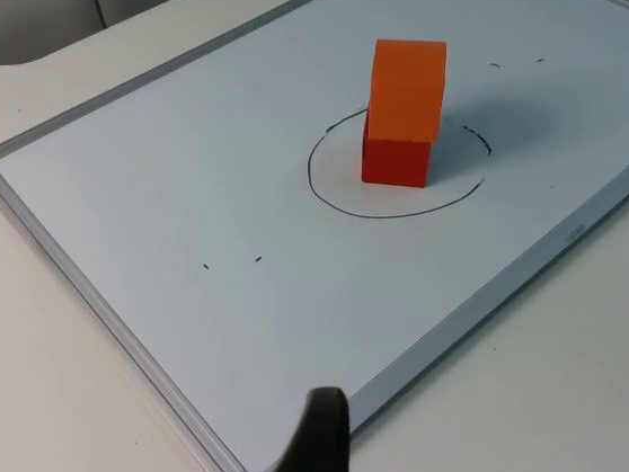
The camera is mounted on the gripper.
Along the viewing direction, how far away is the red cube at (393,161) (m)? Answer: Around 0.517 m
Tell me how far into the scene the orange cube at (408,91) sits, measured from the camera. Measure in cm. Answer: Around 47.6 cm
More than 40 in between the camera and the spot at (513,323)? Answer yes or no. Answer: No
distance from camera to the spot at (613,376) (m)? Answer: Around 0.431 m
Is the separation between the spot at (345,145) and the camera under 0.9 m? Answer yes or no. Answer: Yes
